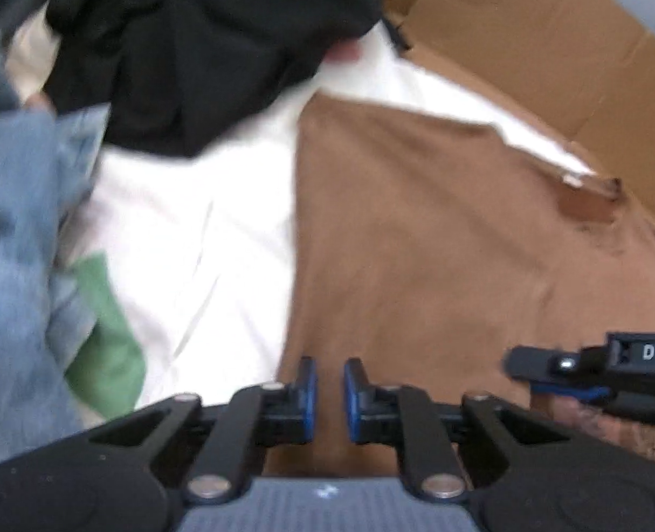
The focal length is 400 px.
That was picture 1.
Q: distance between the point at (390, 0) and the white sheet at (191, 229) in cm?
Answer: 47.6 cm
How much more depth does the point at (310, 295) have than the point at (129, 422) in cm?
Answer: 9.8 cm
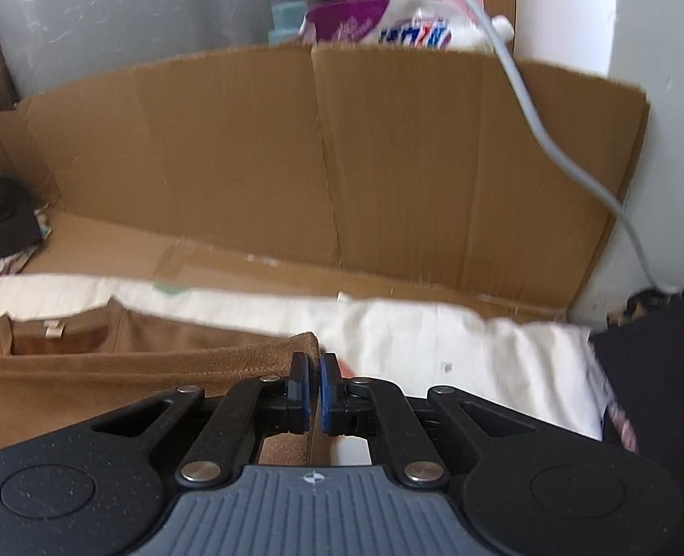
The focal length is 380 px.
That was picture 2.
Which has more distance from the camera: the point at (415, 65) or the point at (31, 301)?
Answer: the point at (31, 301)
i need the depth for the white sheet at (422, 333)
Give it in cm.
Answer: 28.4 cm
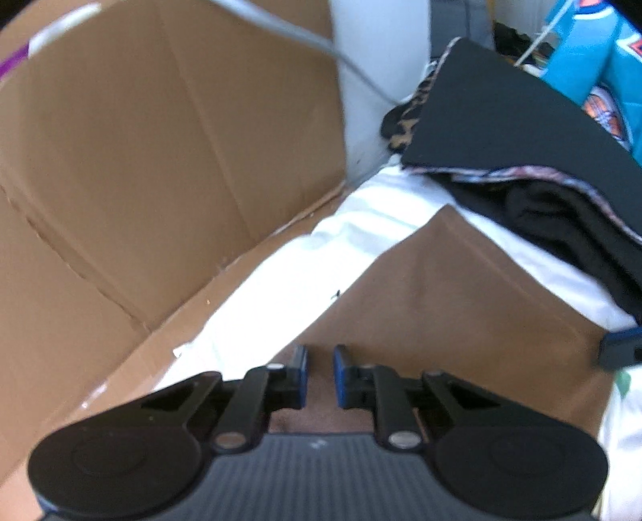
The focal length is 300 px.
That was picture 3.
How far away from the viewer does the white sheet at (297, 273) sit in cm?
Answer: 19.7 cm
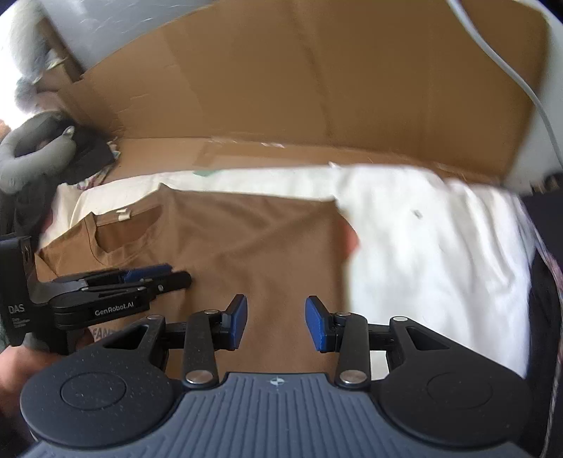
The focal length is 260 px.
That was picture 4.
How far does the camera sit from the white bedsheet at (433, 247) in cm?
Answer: 19.9 cm
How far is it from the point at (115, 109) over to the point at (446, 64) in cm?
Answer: 59.3 cm
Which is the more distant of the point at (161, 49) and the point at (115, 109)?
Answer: the point at (115, 109)
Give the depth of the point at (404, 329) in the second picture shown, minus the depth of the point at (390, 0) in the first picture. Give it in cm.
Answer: -16.9 cm
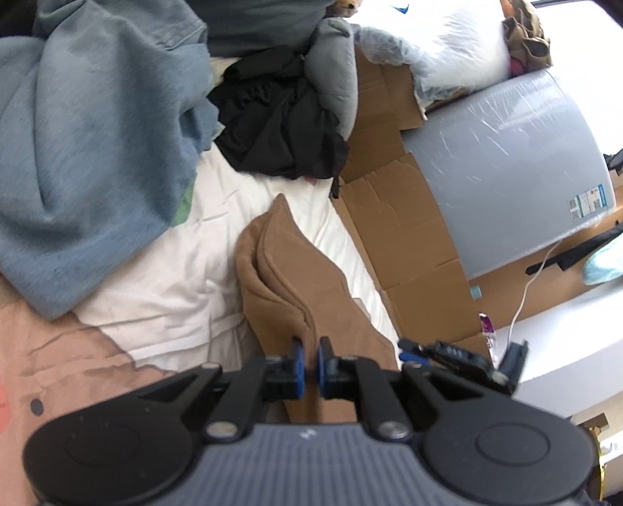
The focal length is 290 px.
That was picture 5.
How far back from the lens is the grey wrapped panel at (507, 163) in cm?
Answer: 58.4 cm
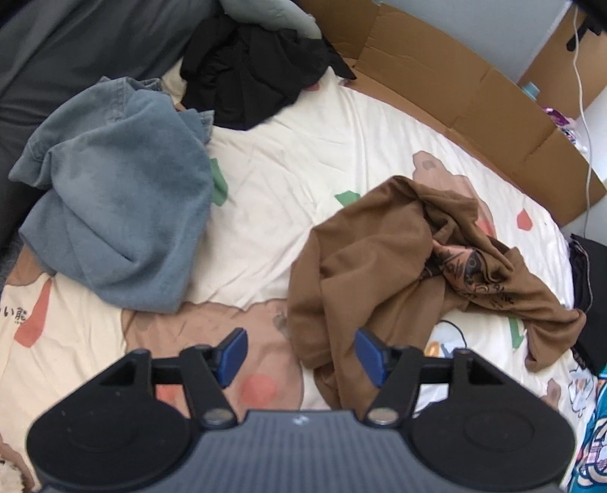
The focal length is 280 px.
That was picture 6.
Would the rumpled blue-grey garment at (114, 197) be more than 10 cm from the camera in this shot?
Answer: yes
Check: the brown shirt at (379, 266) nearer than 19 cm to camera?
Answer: no
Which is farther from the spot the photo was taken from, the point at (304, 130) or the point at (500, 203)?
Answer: the point at (500, 203)
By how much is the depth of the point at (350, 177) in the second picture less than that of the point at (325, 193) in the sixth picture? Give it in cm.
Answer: 8.6 cm
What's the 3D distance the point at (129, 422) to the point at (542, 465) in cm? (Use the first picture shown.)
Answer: 8.5 cm
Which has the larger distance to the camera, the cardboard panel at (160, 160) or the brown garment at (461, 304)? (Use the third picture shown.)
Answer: the brown garment
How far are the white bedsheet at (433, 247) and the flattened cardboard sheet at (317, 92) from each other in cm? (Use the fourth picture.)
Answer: 19.6 cm
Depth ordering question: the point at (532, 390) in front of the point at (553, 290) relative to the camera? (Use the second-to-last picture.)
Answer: yes
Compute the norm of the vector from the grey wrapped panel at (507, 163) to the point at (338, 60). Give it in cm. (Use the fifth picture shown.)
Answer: 48.7 cm
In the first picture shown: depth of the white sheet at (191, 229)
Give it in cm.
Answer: 18.4 cm
